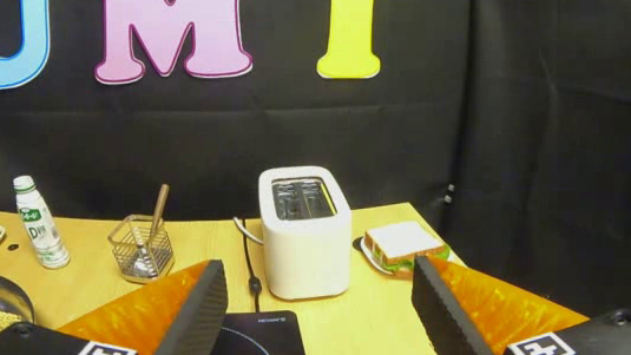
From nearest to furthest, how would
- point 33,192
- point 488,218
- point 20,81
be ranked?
point 33,192, point 20,81, point 488,218

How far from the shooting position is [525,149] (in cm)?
85.3

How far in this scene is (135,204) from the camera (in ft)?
2.977

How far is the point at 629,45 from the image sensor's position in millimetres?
545

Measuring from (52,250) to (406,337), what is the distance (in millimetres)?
622

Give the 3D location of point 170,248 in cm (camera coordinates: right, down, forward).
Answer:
(-26.5, 16.1, 66.4)

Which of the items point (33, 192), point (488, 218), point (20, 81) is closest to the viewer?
point (33, 192)

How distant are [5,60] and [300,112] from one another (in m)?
0.767

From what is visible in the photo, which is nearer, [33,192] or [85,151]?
[33,192]

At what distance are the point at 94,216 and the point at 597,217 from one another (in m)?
1.247

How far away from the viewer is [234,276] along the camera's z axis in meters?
0.640

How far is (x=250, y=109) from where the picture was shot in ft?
2.846

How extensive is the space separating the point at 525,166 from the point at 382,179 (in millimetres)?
390

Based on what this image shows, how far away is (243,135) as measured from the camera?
2.929 ft

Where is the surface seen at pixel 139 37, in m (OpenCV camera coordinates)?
(-0.399, -0.337, 0.727)

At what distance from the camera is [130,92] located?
30.90 inches

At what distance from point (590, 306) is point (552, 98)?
0.618m

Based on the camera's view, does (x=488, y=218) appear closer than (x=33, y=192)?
No

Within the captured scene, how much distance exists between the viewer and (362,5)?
2.675 ft

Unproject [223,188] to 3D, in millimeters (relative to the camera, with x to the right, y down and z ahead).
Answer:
(-230, 36, 940)

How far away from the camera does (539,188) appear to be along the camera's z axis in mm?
839

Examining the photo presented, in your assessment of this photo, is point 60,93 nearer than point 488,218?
Yes

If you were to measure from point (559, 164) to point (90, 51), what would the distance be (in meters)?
1.147
